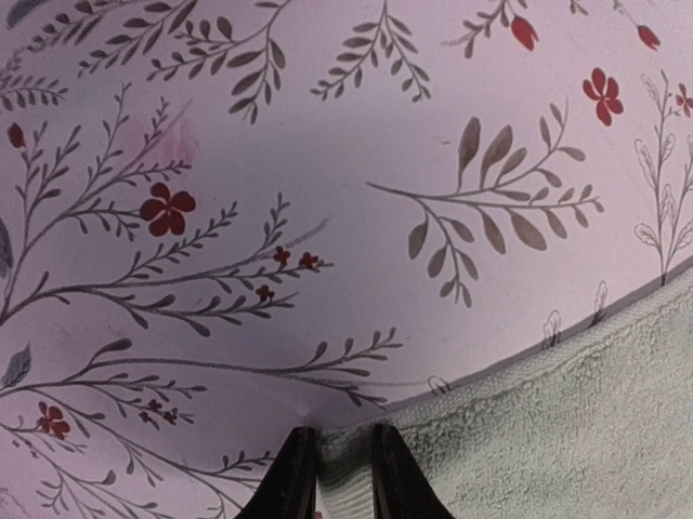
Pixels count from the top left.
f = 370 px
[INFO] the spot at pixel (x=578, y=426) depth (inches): 3.8
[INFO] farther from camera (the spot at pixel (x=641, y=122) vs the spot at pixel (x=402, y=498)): spot at pixel (x=641, y=122)
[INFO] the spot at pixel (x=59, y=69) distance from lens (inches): 3.1
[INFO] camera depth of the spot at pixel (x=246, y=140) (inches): 3.3
